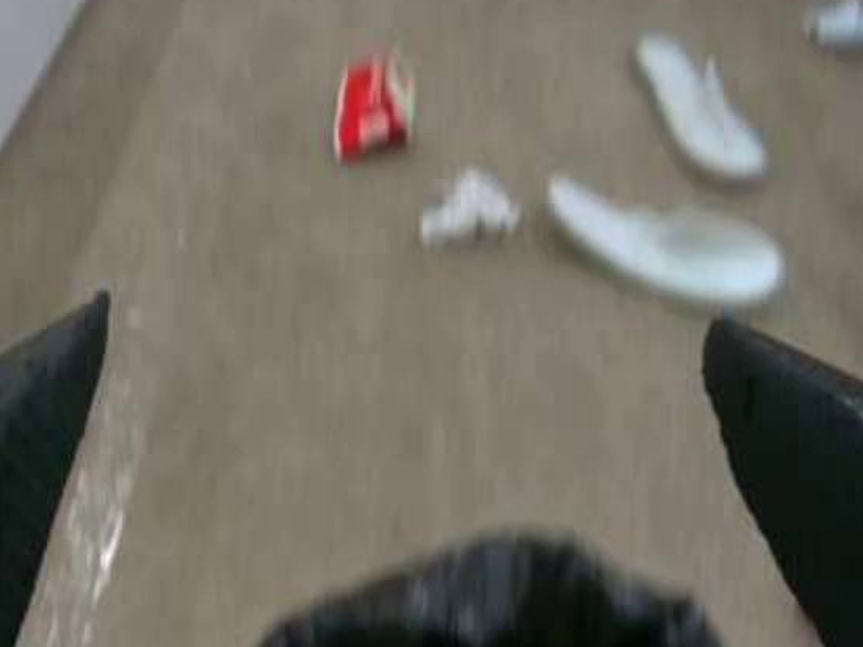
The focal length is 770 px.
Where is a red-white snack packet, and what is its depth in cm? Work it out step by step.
Pixel: (376, 96)
Endpoints: (337, 108), (414, 108)
Size in pixels = 414 − 337 = 77 px
Real size ≈ 9.8 cm
Distance from the camera = focal length × real size ÷ size in pixels = 770 × 9.8 ÷ 77 = 98.0 cm
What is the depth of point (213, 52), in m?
1.092
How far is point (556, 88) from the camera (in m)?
1.069
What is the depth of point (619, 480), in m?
0.694
